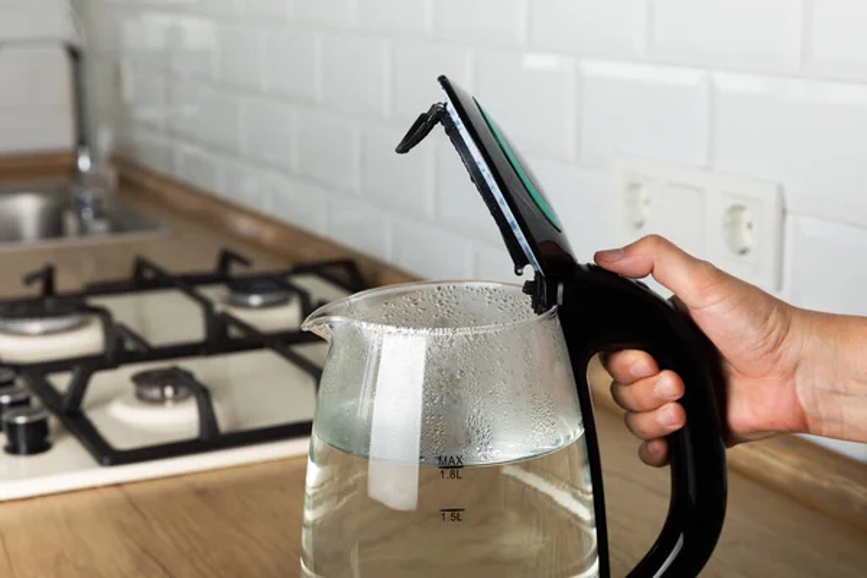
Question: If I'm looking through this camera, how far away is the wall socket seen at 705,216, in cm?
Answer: 140.6cm

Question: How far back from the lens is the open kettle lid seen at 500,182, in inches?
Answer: 39.7in

